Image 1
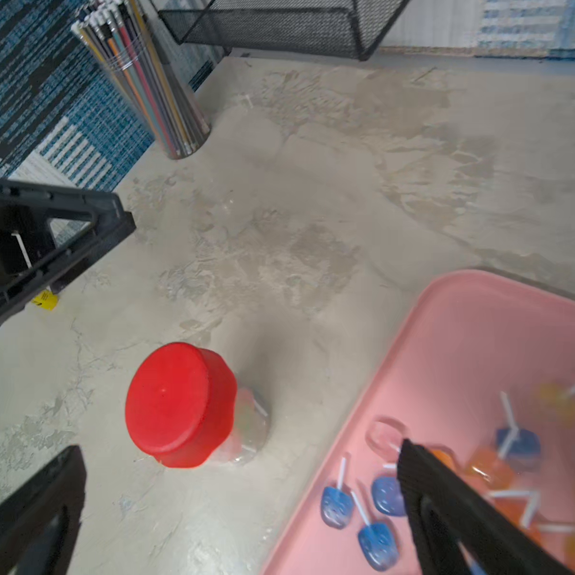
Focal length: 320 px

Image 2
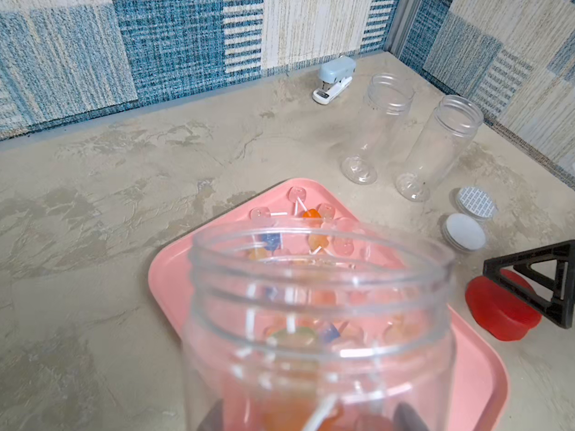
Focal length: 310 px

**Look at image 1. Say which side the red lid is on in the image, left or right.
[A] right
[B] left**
B

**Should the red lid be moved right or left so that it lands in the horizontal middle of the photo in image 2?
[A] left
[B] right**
A

